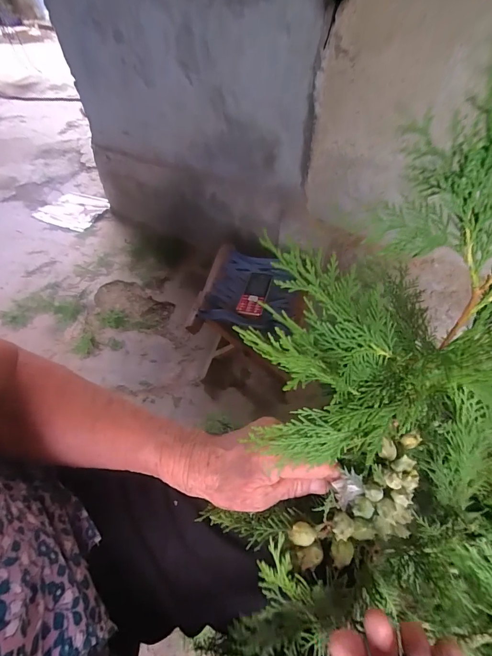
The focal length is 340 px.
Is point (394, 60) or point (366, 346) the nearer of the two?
point (366, 346)

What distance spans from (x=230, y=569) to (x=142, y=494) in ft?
0.31

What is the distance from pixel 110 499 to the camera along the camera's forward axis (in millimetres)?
288

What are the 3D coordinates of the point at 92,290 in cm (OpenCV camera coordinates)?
(-48.6, -11.7, 106.4)

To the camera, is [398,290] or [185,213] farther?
[185,213]

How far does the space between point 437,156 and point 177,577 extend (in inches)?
13.39

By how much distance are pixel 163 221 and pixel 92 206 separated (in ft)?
1.13

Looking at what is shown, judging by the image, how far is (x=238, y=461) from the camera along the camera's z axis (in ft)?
0.86

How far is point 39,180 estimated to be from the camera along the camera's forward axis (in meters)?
1.55

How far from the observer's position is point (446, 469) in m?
0.28

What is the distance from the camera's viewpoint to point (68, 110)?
2.03m

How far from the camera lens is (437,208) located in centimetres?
17.2

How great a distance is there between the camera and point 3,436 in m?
0.26

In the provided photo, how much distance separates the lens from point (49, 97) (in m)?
2.15

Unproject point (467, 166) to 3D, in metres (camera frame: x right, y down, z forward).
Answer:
(0.106, -0.077, 0.160)

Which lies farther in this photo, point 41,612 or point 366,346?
point 41,612

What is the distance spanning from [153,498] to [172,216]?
111.0 cm

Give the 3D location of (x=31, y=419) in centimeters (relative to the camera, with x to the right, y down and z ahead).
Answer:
(-16.7, 7.1, 26.2)

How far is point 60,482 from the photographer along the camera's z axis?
0.29 m

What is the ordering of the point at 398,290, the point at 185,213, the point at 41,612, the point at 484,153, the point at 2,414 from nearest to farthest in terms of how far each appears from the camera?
the point at 484,153
the point at 41,612
the point at 2,414
the point at 398,290
the point at 185,213

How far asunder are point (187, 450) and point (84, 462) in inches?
3.37

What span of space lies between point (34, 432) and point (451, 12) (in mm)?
836

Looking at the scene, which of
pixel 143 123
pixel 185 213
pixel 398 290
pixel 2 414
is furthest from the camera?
pixel 185 213
